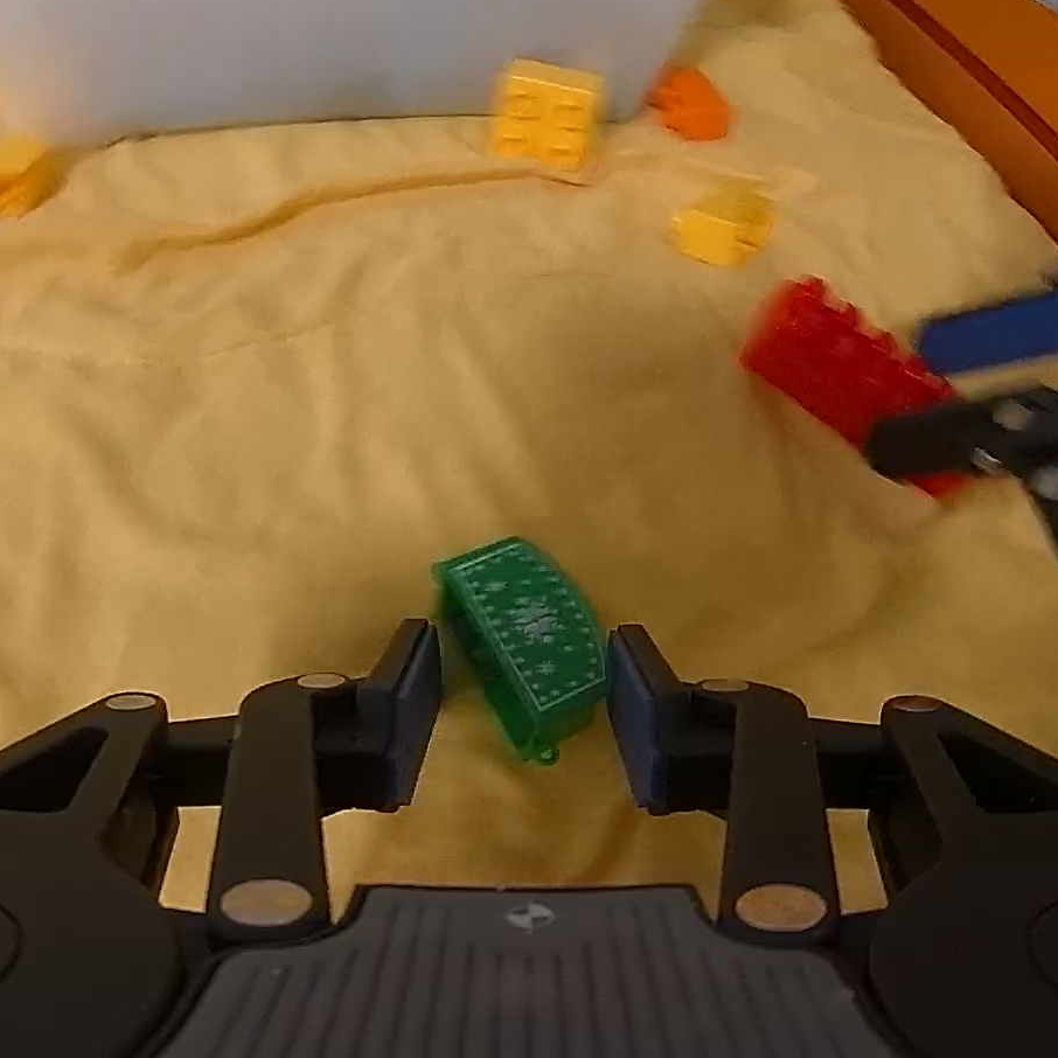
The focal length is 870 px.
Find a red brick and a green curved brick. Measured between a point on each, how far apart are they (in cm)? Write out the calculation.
Red brick: at (837, 354), depth ≈ 21.7 cm
Green curved brick: at (522, 648), depth ≈ 15.1 cm
Offset across the image ≈ 10.2 cm
Depth offset = 21.7 - 15.1 = 6.6 cm
Distance = sqrt(offset across the image^2 + depth offset^2) = sqrt(10.2^2 + 6.6^2) = 12.1 cm
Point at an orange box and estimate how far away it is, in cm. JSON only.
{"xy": [1011, 85], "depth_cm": 35.6}
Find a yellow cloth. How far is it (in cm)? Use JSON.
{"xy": [54, 437], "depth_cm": 17.0}
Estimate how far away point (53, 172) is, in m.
0.22
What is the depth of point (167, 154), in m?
0.24
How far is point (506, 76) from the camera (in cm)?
25.9
